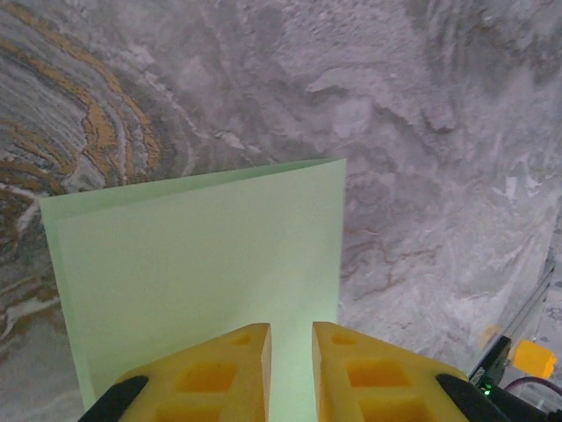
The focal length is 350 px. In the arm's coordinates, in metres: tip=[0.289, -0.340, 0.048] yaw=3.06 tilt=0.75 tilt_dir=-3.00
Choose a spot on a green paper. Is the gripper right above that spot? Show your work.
Green paper: pixel (169, 264)
Going straight down, the gripper lands at: (227, 296)
Gap right in the picture ≈ -0.019 m
Gap up in the picture ≈ 0.019 m
Picture right, in the arm's axes = (cos(yaw), sin(yaw)) = (cos(3.06), sin(3.06)) = (-0.997, 0.082)
Picture up, in the arm's axes = (-sin(yaw), cos(yaw)) = (-0.082, -0.997)
Move = gap right × picture right + gap up × picture up = -0.019 × (-0.997, 0.082) + 0.019 × (-0.082, -0.997) = (0.017, -0.021) m
Target = tip + move = (0.289, -0.340) + (0.017, -0.021) = (0.306, -0.361) m
Length of the move = √(0.017² + (-0.021)²) = 0.027 m
Lined up (within 0.02 m)? 0.027 ≥ 0.02, so no
